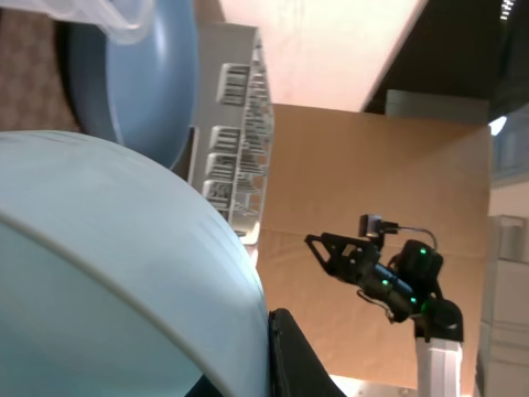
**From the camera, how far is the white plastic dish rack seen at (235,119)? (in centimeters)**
52 centimetres

